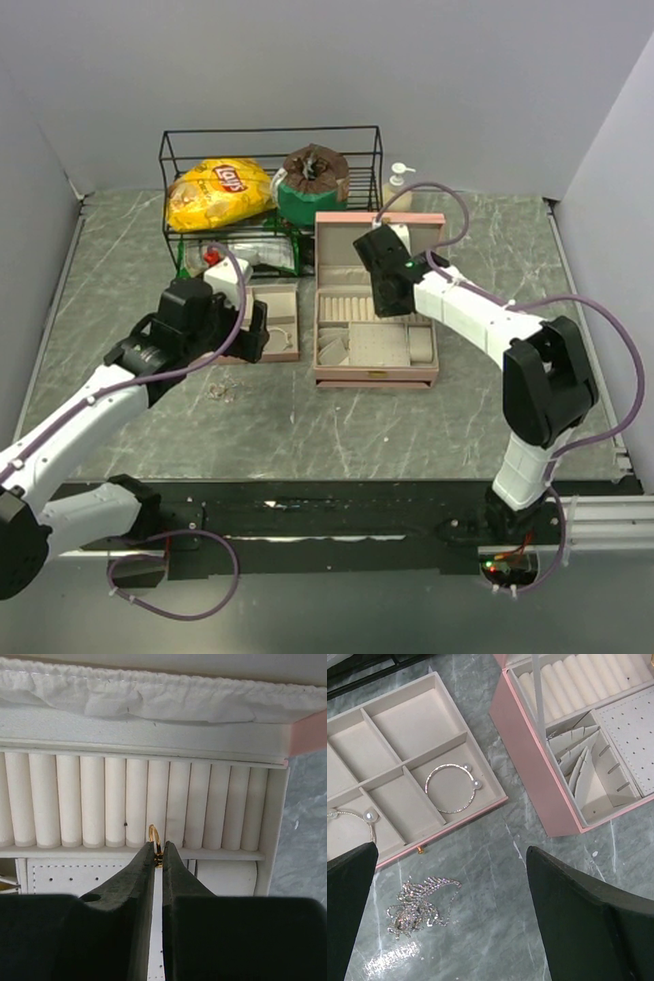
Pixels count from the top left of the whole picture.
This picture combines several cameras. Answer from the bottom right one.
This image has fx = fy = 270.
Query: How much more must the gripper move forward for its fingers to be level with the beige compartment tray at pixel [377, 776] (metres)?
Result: 0.131 meters
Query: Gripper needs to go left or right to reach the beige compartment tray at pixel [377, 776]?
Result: left
